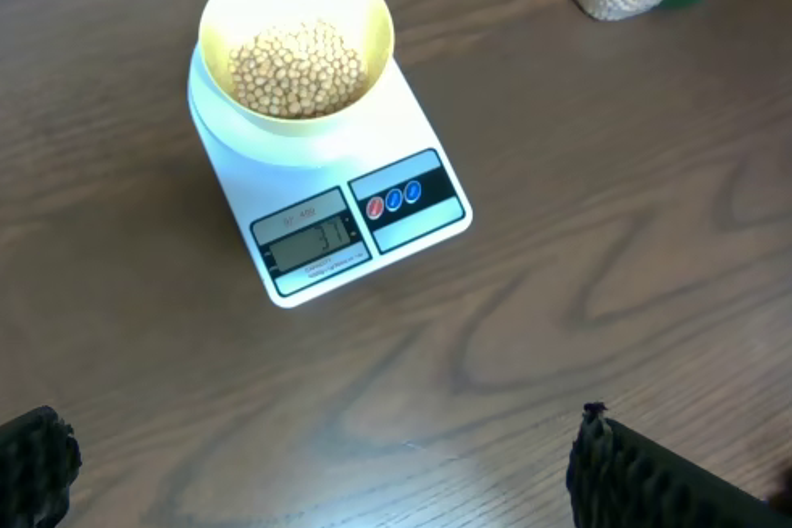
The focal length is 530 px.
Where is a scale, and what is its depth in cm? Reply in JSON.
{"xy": [349, 220], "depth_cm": 35.6}
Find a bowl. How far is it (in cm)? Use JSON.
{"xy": [295, 52], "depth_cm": 35.5}
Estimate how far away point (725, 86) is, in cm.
41.0
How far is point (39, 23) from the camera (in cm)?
41.1
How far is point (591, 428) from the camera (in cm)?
9.0
